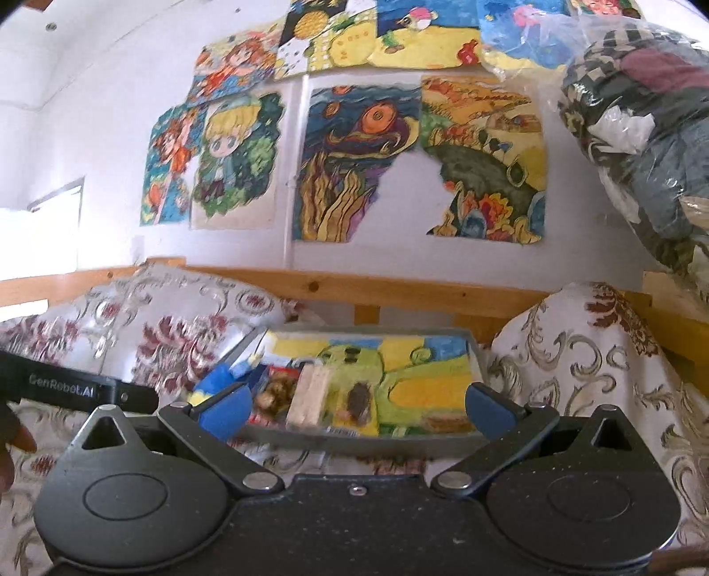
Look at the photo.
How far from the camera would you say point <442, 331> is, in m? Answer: 0.51 metres
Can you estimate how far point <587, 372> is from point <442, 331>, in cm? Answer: 26 centimetres
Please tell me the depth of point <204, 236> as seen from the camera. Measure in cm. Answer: 77 centimetres
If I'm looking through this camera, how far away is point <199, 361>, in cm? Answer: 44 centimetres
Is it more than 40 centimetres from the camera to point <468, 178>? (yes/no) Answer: yes
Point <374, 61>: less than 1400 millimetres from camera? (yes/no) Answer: yes
